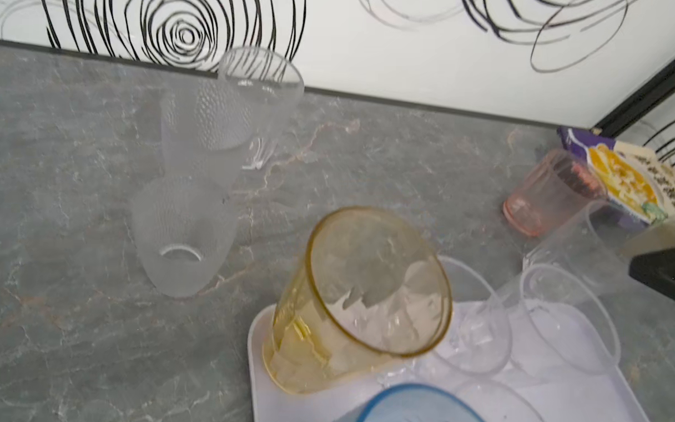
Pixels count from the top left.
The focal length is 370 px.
[request] For the spot at (545, 216) and the spot at (238, 260), which is farther from the camera?
[reply] spot at (545, 216)
[request] For the spot at (147, 168) and the spot at (660, 345), which is farther from the camera?
[reply] spot at (660, 345)
[request] For the spot at (585, 56) and the spot at (496, 4), which is farther from the camera?
[reply] spot at (585, 56)
[request] For this image, determine the depth of the spot at (537, 139). (Unit: centimeters) Leave out the unit.
[reply] 68.8
[request] Measure how far the spot at (496, 4) and the spot at (147, 168) are from each other. (Unit: centimeters) Leave out the unit.
[reply] 49.9
[request] Length of the straight line joining the spot at (545, 216) and the spot at (238, 260), in centimeters? Leave out the unit.
[reply] 37.0
